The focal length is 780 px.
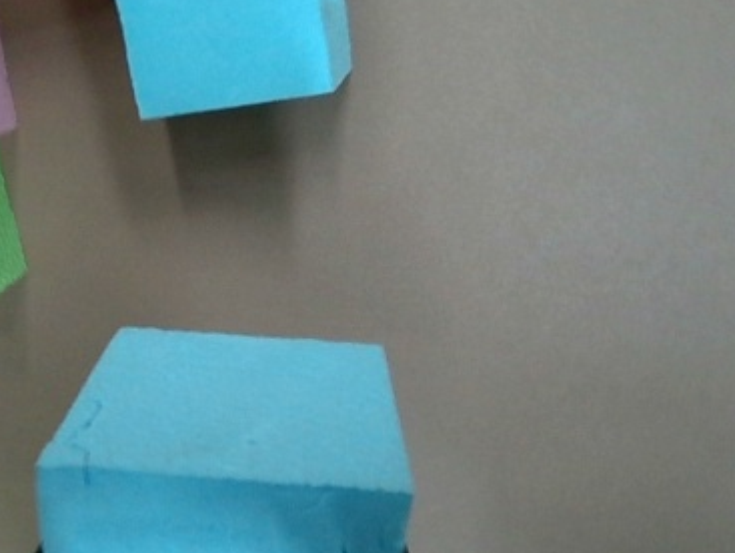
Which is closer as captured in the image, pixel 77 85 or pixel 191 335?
pixel 191 335

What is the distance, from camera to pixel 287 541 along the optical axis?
4.76 inches

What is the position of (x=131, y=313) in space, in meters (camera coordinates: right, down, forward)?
(-0.100, 0.016, 0.319)

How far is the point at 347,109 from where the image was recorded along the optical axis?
0.284 metres

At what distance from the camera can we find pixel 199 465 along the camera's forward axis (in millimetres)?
118

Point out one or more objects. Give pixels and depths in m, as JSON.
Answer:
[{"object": "blue block", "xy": [221, 529], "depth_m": 0.119}]

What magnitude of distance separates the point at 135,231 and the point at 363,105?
0.104 m

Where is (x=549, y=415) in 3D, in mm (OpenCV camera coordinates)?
(73, 57, 324)

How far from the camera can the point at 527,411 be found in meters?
0.324

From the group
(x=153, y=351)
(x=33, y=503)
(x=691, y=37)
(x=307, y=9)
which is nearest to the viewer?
(x=153, y=351)

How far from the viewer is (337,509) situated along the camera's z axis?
120 millimetres

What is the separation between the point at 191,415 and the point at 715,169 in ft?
0.736

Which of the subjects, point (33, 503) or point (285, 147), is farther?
point (33, 503)

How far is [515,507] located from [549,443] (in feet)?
0.115

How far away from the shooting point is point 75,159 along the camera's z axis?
0.971 ft

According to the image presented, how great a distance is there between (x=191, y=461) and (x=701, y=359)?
24.7 centimetres

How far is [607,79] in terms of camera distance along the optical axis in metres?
0.277

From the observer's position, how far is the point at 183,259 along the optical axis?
30.9 centimetres
